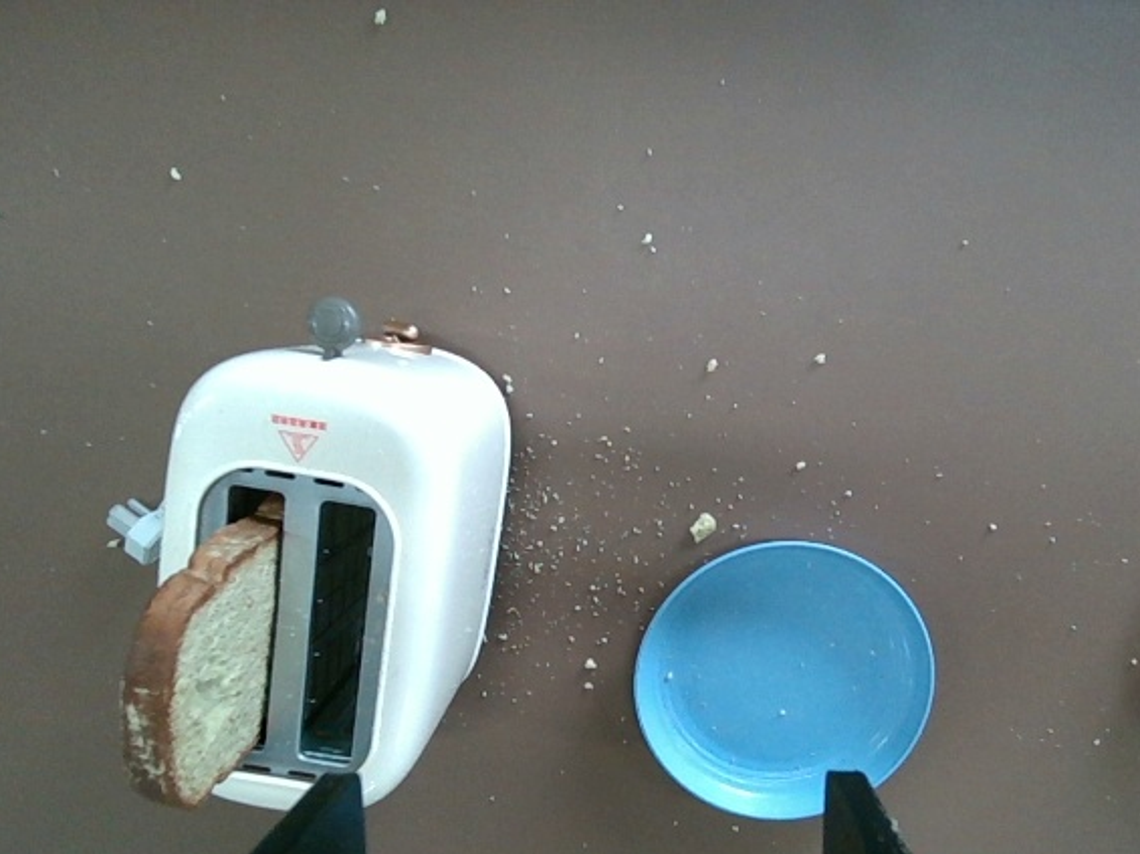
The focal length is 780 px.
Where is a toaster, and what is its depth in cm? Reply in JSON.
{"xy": [378, 435], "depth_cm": 33.7}
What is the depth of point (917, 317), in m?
0.488
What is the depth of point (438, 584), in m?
0.364
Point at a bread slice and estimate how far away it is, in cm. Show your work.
Location: (202, 647)
Opposite edges: (182, 806), (210, 537)
Size in the image = √((210 − 182)² + (806 − 537)²) = 270 px
Real size ≈ 10.7 cm
Distance from the camera = focal length × real size ÷ size in the image = 780 × 10.7 ÷ 270 = 30.9 cm
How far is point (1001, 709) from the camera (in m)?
0.543
